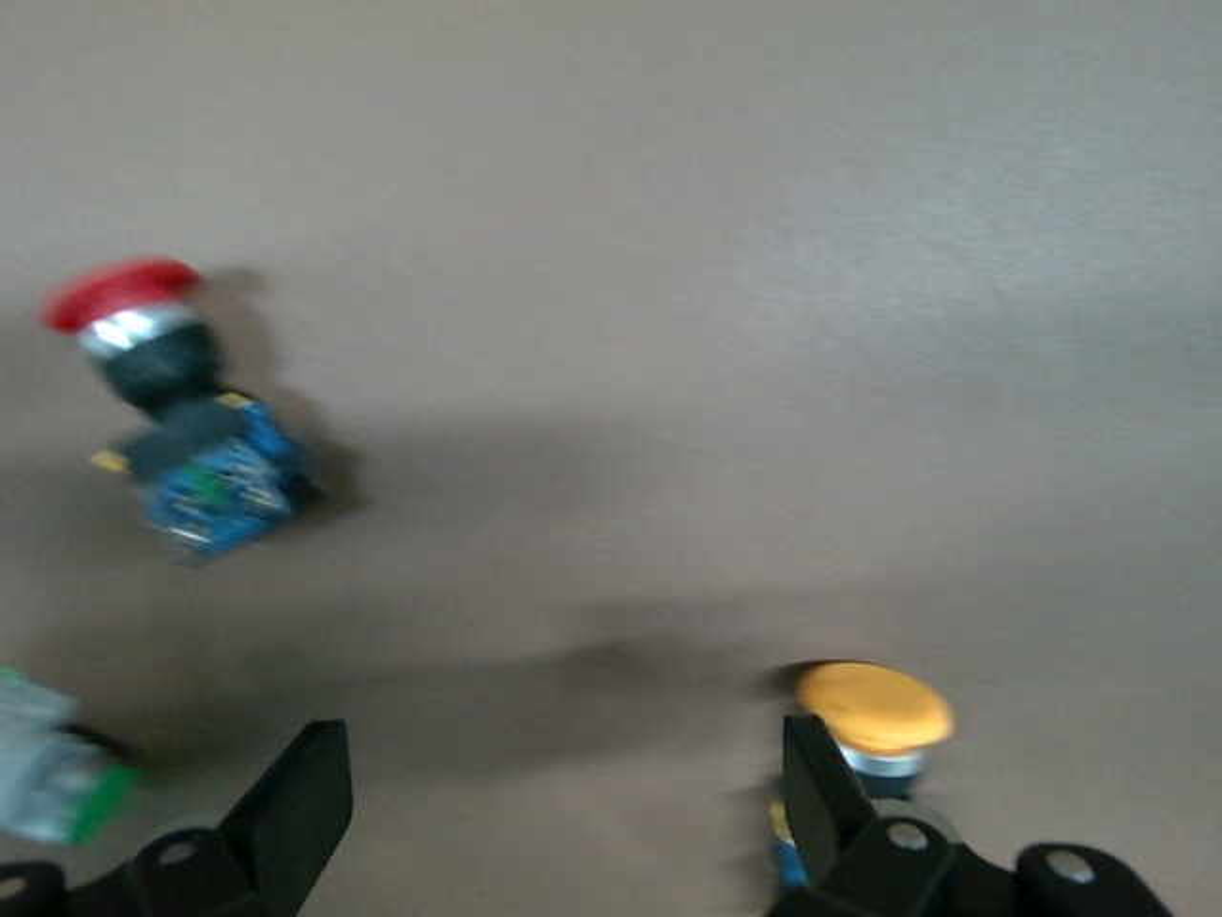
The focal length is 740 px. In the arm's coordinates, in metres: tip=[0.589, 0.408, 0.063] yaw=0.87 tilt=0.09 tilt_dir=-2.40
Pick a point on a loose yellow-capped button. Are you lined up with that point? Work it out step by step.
Loose yellow-capped button: at (869, 717)
Going straight down, the gripper lands at: (595, 635)
Gap right in the picture ≈ 0.075 m
Gap up in the picture ≈ -0.011 m
Picture right, in the arm's axes = (cos(yaw), sin(yaw)) = (cos(0.87), sin(0.87)) = (0.645, 0.764)
Picture up, in the arm's axes = (-sin(yaw), cos(yaw)) = (-0.764, 0.645)
Move = gap right · picture right + gap up · picture up = 0.075 · (0.645, 0.764) + (-0.011) · (-0.764, 0.645) = (0.057, 0.050) m
Target = tip + move = (0.589, 0.408) + (0.057, 0.050) = (0.646, 0.458) m
Length of the move = √(0.057² + 0.050²) = 0.076 m
Lined up (within 0.02 m)? 0.076 ≥ 0.02, so no
